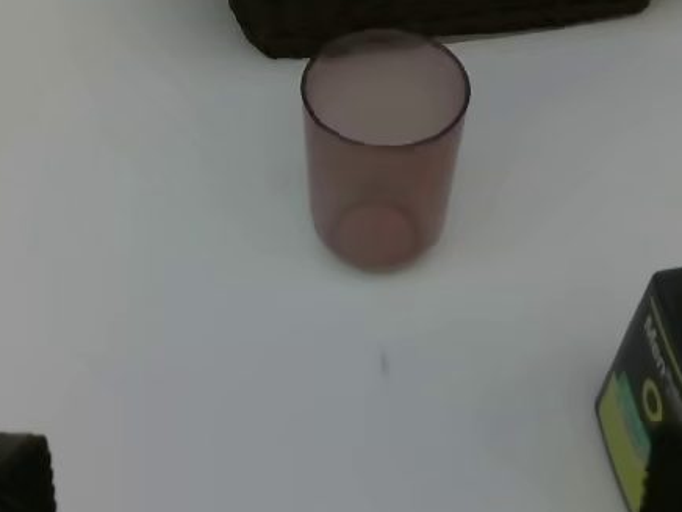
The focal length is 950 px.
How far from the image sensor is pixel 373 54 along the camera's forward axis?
0.39 metres

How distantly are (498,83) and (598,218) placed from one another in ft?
0.33

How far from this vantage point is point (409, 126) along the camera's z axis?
0.41 meters

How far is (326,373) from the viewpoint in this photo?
404mm

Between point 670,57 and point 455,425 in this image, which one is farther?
point 670,57

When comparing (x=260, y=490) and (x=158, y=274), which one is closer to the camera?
(x=260, y=490)

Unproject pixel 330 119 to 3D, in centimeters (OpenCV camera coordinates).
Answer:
(-0.4, -5.8, 40.0)

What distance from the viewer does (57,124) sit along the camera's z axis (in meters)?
0.49

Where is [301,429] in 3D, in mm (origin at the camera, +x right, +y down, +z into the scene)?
(-16, 71, 389)

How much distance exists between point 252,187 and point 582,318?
0.17 m

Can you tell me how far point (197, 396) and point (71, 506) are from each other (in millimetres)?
64

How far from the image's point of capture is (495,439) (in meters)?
0.39

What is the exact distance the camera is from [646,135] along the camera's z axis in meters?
0.49

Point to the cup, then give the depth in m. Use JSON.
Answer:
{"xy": [385, 147], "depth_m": 0.353}

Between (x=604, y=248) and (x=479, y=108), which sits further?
(x=479, y=108)

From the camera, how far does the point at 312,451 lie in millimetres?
383

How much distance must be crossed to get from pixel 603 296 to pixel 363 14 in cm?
19.2

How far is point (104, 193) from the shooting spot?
461 mm
